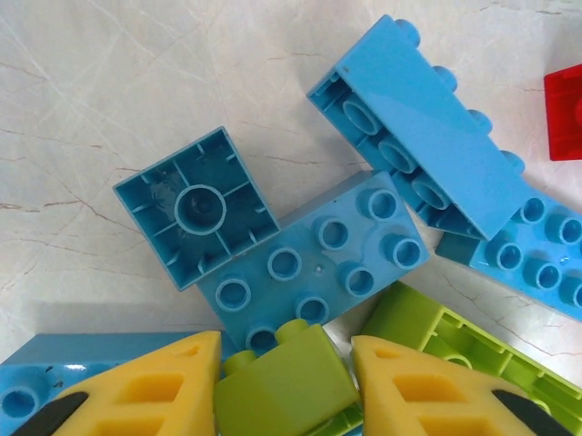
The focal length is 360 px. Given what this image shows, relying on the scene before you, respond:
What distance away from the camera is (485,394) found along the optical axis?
0.201 ft

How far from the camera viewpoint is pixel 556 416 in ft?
0.363

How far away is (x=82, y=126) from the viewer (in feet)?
0.348

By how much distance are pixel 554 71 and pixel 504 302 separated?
0.088m

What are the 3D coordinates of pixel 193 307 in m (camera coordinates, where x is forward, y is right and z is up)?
(0.117, -0.030, -0.029)

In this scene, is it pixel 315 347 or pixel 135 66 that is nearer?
pixel 315 347

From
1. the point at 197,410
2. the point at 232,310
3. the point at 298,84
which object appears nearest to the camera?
the point at 197,410

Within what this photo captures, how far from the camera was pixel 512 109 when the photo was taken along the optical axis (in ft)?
0.422

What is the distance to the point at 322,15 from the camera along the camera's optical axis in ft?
0.374

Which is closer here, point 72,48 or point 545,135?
point 72,48

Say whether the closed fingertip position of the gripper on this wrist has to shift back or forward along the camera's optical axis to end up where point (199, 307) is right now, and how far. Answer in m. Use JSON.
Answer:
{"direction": "forward", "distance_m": 0.025}

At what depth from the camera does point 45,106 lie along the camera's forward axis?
10.4cm

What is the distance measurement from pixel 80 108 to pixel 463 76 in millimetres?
126

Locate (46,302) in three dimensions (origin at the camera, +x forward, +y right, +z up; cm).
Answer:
(10.9, -7.4, -2.6)

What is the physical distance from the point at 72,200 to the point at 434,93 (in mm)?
107

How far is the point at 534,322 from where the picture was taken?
0.460ft

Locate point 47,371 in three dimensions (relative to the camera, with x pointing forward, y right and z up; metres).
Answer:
(0.093, -0.063, -0.040)

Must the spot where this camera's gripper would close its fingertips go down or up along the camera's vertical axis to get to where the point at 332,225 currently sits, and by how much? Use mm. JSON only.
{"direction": "up", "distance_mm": 33}

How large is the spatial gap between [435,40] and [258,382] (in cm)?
12.1

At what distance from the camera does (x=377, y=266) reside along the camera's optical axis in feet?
0.344

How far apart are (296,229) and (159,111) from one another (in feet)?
0.183

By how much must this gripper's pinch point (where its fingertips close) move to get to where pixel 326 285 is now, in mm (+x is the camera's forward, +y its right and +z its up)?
(10, 11, 16)

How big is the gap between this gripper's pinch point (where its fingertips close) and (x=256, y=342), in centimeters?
1.1

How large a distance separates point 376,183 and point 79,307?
0.325 ft

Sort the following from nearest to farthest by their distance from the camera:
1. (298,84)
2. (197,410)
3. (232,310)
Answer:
(197,410) → (232,310) → (298,84)

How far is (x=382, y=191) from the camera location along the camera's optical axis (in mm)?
101

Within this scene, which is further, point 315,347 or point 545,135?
point 545,135
